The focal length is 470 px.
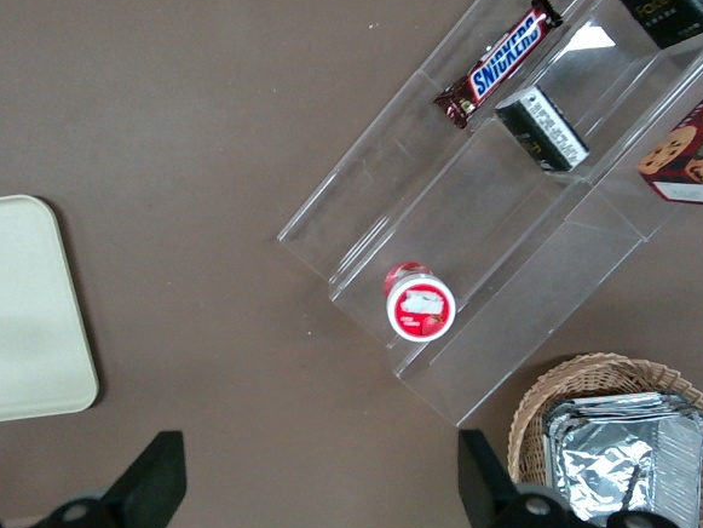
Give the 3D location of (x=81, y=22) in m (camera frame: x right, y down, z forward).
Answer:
(-0.288, -0.258, 0.498)

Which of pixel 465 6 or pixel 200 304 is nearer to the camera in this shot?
pixel 465 6

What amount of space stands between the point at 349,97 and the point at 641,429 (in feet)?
1.638

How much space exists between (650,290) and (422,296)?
346 millimetres

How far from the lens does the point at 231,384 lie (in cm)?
57.1

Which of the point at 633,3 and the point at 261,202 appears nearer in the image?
the point at 633,3

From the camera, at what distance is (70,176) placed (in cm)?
52.7

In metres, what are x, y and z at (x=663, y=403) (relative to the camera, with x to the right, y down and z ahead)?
(0.343, 0.154, 0.503)

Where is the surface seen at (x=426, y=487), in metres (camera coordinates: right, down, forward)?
(0.097, 0.290, 0.597)

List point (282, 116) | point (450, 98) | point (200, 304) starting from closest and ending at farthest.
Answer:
point (450, 98)
point (282, 116)
point (200, 304)

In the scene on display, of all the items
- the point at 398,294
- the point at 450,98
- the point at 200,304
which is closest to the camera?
the point at 398,294

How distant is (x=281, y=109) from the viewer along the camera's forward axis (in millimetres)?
514

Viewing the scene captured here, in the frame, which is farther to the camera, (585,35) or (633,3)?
(585,35)

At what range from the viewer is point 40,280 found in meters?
0.546

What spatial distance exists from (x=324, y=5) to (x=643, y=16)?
30.0 cm

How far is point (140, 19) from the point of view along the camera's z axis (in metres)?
0.498

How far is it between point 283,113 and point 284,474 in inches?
17.45

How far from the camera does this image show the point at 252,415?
0.579 meters

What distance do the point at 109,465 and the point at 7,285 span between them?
25.7 cm

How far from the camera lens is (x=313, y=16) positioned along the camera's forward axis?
49.7cm

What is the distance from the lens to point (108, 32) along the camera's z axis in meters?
0.500

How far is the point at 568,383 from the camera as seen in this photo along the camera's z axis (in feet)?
1.753

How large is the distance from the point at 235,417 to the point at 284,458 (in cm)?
8.3
